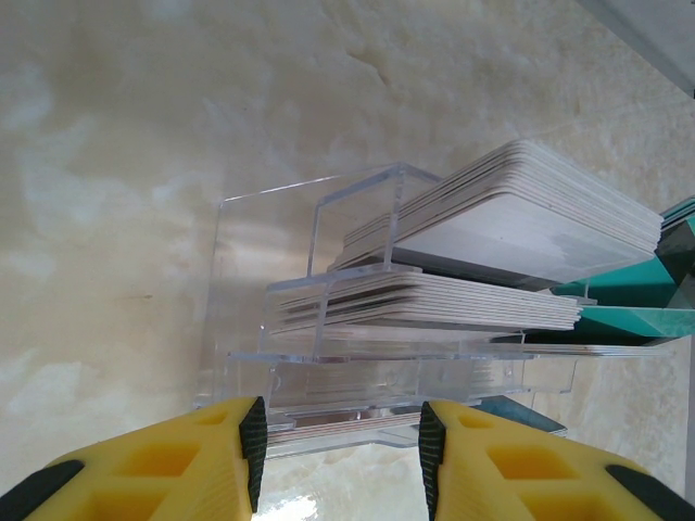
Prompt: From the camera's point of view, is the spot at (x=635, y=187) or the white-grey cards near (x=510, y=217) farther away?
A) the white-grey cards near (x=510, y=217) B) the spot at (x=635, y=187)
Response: B

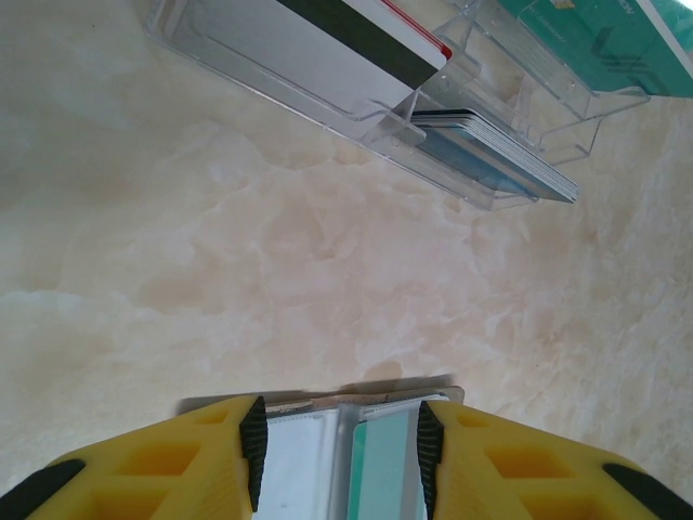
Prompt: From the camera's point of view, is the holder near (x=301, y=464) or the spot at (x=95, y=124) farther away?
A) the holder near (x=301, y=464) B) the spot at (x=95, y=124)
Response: A

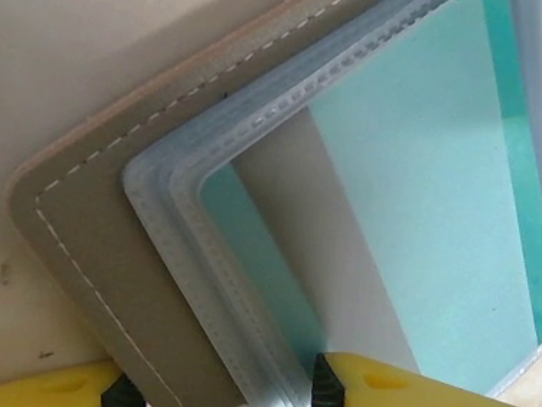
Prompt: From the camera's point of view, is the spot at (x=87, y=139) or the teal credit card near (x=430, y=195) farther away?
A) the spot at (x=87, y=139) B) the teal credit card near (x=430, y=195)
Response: B

